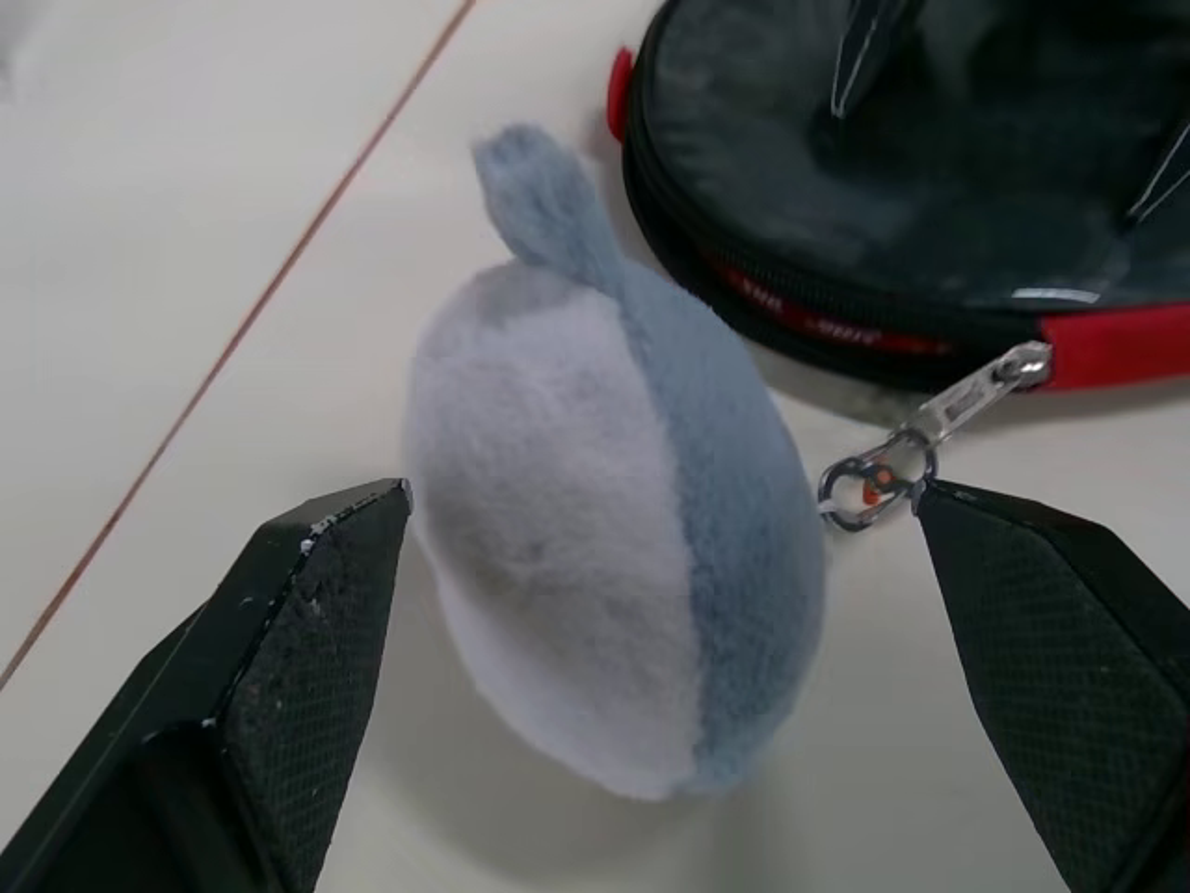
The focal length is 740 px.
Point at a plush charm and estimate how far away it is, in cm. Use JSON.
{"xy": [595, 557], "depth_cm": 9.2}
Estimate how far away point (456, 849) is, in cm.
11.9
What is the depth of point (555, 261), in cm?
9.9
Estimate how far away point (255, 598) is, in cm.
6.5
